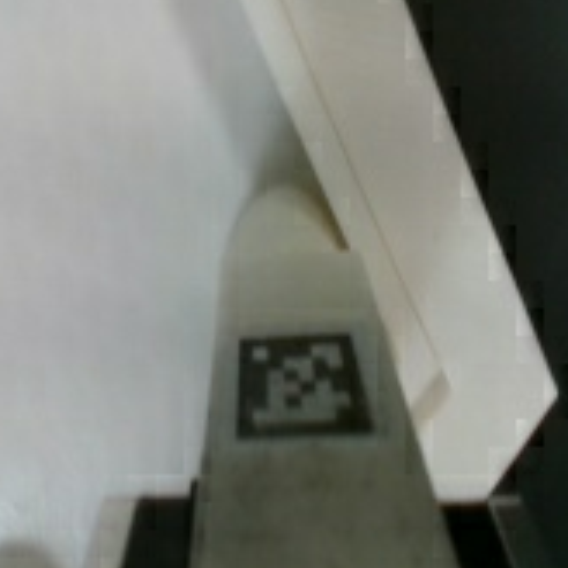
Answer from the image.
**Question:** What's the camera-distance offset of the spot at pixel (469, 438) beyond the spot at pixel (285, 53) (cm)? A rough figure will do.
**Answer:** 2 centimeters

**Question:** What is the distance between the camera and the spot at pixel (455, 161) (cm)? A rough figure will do.
**Answer:** 12 centimeters

**Question:** Can you tell how far the spot at pixel (465, 337) is from the camera (cm)? A rough figure will do.
**Answer:** 13 centimeters

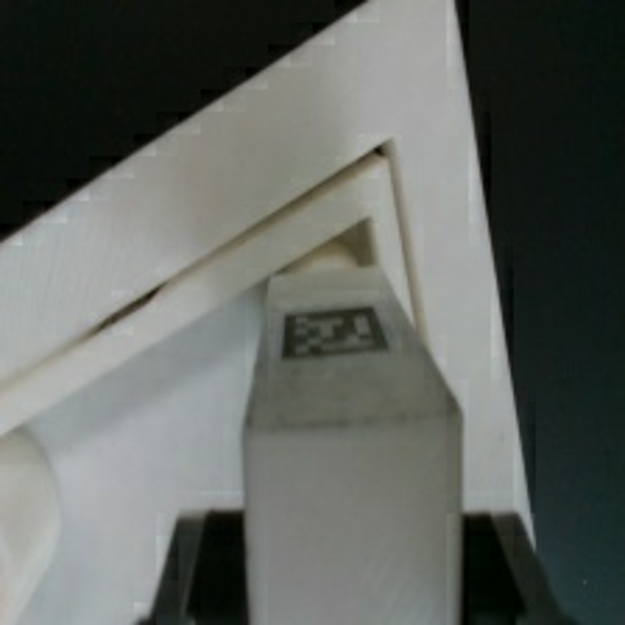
**Question:** What is the distance between the camera and the spot at pixel (534, 408) (cm)? A rough figure will do.
**Answer:** 16 centimeters

**Question:** Can you tell how far the spot at pixel (403, 104) is from the camera (cm)? A rough figure will do.
**Answer:** 11 centimeters

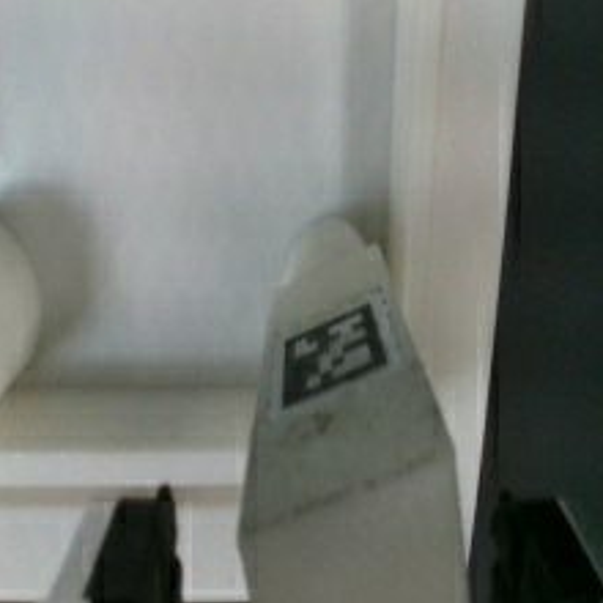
**Question:** What is the distance between the camera and the spot at pixel (385, 248) (cm)? A rough figure will do.
**Answer:** 15 centimeters

**Question:** Can you tell how far the spot at pixel (6, 313) is from the camera (cm)? A rough figure will do.
**Answer:** 14 centimeters

